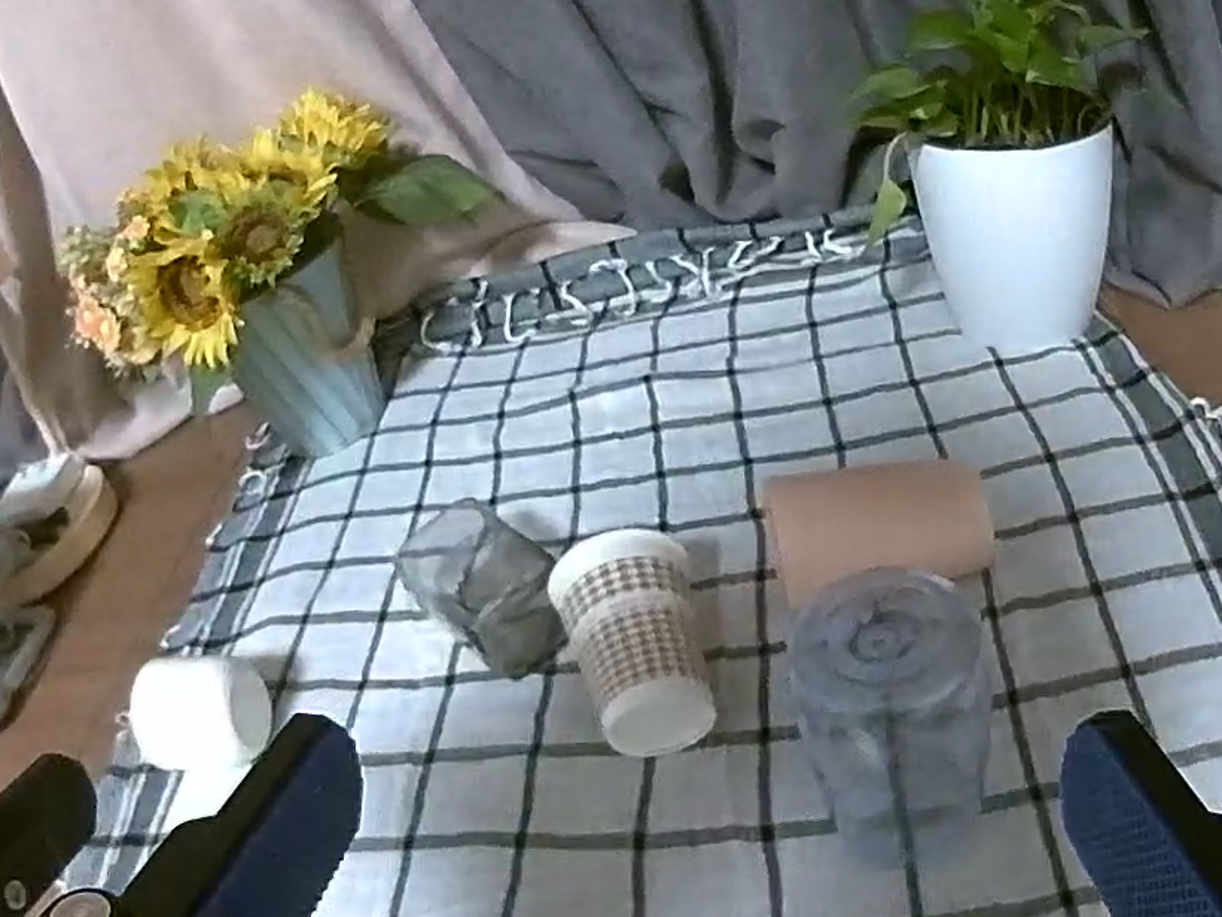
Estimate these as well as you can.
Using pixel coordinates with the origin at the top-left corner, does the tan cup @ 877,524 have a larger x value than the houndstooth paper cup @ 640,637? Yes
If the houndstooth paper cup @ 640,637 had been mistakenly moved to exactly where the tan cup @ 877,524 is, which way would it need to go back in the image, left or right? Left
